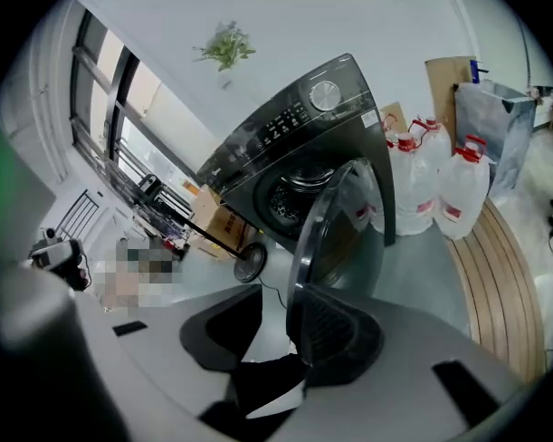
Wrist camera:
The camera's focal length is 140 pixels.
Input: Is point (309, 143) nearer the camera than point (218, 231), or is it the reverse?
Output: point (309, 143)
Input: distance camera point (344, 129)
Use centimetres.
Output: 27.5 cm
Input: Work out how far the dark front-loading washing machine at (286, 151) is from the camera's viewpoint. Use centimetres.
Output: 34.3 cm
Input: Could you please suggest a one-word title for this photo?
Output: Laundry
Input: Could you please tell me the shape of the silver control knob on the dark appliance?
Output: Round
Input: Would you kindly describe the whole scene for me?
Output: A dark front-loading washing machine stands with its door open in a bright room with pale walls and large windows. Clear jugs with red caps and a grey bin are beside it on the right, and cardboard boxes are on the floor to the left. A small green plant is on the wall above, and dark gripper fingers are in the foreground.
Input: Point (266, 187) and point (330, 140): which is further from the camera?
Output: point (266, 187)
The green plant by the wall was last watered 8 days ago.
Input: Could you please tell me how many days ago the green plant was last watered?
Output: The green plant was last watered 8 days ago.
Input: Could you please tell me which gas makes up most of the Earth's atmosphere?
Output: Nitrogen
